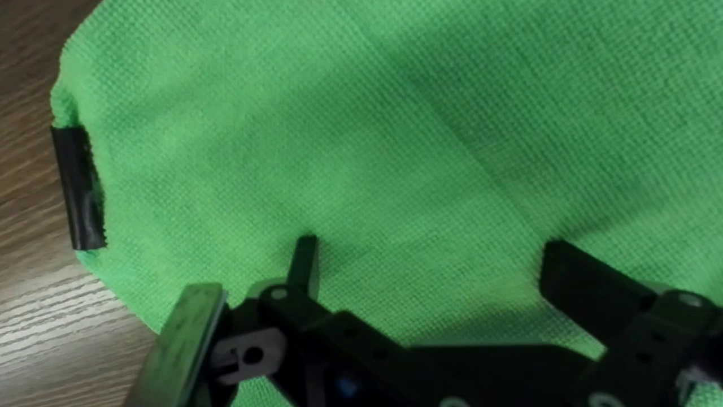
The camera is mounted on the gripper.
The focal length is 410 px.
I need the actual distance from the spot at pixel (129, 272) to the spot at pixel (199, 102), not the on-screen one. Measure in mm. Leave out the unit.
82
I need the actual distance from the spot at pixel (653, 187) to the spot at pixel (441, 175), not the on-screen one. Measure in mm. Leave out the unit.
68
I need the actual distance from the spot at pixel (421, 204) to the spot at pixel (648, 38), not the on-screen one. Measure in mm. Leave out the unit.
86
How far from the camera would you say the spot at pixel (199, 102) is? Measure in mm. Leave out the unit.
149
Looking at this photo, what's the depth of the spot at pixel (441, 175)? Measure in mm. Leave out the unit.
145
